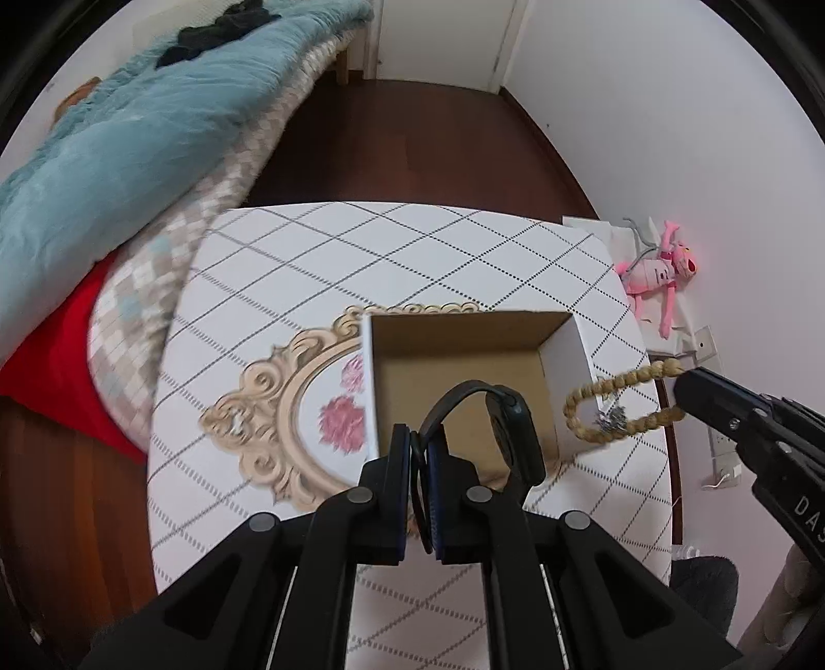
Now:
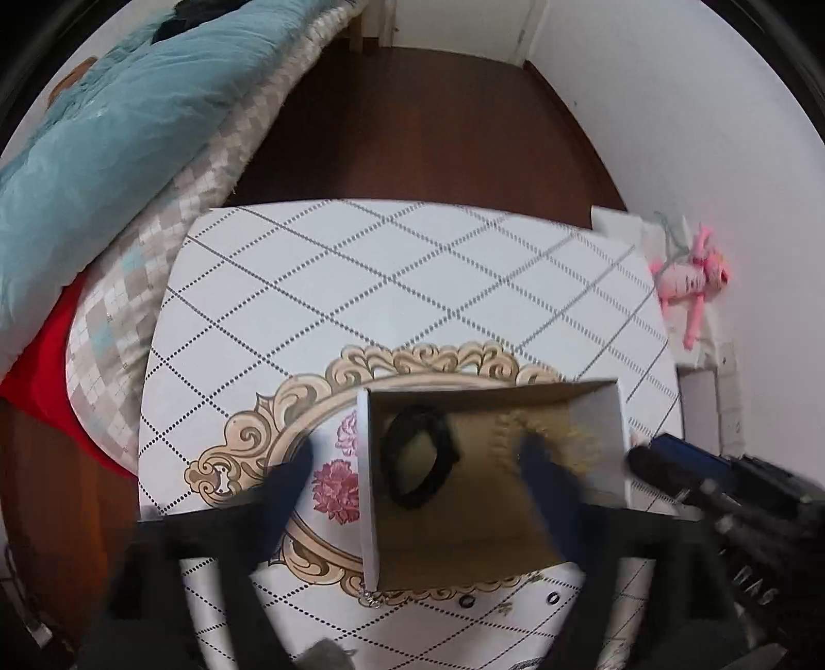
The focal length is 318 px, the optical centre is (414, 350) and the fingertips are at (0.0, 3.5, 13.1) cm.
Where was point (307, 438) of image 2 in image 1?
[315, 379]
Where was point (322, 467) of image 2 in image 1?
[328, 403]
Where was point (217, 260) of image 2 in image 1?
[237, 246]
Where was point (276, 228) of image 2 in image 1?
[289, 222]
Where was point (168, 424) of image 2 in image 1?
[189, 376]
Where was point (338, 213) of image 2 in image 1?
[340, 210]
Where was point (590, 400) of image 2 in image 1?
[555, 341]
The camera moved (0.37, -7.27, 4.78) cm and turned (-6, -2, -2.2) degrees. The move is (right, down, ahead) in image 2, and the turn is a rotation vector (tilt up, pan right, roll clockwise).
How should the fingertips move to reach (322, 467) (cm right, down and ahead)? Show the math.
Match in image 1: (328, 403)
Lens distortion: too large to triangulate
Depth by eye ≈ 21.9 cm
Right of the camera ≈ -6.9 cm
Down from the camera ≈ 8.8 cm
From the fingertips = (right, down, depth) − fingertips = (-6.9, 8.8, 21.9) − (0.0, 3.5, 13.1) = (-6.9, 5.3, 8.8) cm
Between the fingers? no
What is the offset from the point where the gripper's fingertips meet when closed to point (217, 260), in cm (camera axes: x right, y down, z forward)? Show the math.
Match in image 1: (237, 246)
Lens distortion: too large to triangulate
Depth by eye ≈ 25.7 cm
Right of the camera ≈ -19.3 cm
Down from the camera ≈ -8.8 cm
From the fingertips = (right, down, depth) − fingertips = (-19.3, -8.8, 25.7) − (0.0, 3.5, 13.1) = (-19.3, -12.3, 12.6) cm
Between the fingers? no
